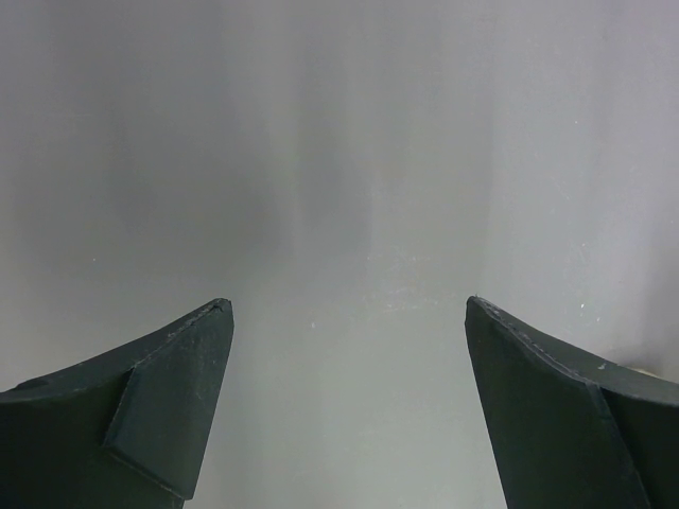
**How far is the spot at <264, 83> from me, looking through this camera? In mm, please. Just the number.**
201

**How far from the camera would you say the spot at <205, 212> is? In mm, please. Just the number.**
205

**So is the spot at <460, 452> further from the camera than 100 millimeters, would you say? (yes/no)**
Yes

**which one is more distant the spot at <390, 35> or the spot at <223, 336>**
spot at <390, 35>

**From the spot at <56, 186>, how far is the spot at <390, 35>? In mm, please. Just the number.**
177

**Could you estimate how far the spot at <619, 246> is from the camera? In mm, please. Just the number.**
295

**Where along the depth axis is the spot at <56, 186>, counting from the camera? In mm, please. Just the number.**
183

